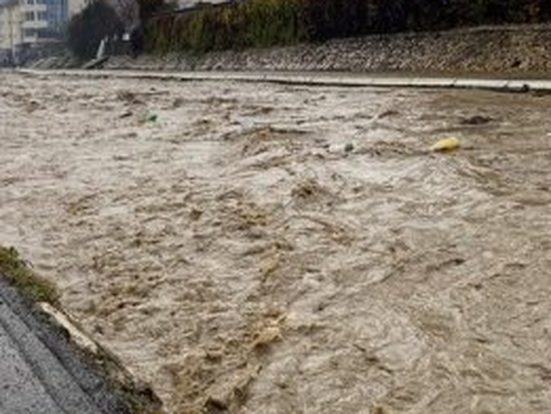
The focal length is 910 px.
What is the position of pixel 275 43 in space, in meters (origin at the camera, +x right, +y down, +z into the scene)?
(0.01, -7.33, 40.56)

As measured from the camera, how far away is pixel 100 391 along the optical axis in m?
4.09

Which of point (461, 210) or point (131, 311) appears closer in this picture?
point (131, 311)

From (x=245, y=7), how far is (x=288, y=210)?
119 feet

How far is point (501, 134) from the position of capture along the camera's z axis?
12376 millimetres

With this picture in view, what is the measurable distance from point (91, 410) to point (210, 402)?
0.69 m

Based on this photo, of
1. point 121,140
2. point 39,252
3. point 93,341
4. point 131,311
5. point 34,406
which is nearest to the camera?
point 34,406

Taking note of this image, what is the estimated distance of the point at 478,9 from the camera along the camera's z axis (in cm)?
2675

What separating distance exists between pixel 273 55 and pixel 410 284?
3454 cm

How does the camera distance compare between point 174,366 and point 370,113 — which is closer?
point 174,366

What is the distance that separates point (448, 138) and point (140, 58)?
49.9m

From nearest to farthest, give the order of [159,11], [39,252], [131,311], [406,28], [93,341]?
[93,341] < [131,311] < [39,252] < [406,28] < [159,11]

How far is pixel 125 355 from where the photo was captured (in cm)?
508

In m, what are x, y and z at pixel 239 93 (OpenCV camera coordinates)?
(-0.96, -3.05, 24.49)

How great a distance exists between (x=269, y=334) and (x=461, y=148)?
263 inches

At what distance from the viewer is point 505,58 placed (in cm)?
2456

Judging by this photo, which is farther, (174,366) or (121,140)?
(121,140)

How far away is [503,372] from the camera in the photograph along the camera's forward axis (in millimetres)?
4384

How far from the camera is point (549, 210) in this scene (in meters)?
7.61

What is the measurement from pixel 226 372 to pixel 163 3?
198 feet

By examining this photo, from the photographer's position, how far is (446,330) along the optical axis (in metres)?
5.02

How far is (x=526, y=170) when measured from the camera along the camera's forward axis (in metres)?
9.55

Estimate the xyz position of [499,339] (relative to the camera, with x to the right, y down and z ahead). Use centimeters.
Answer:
(120, 71, 482)
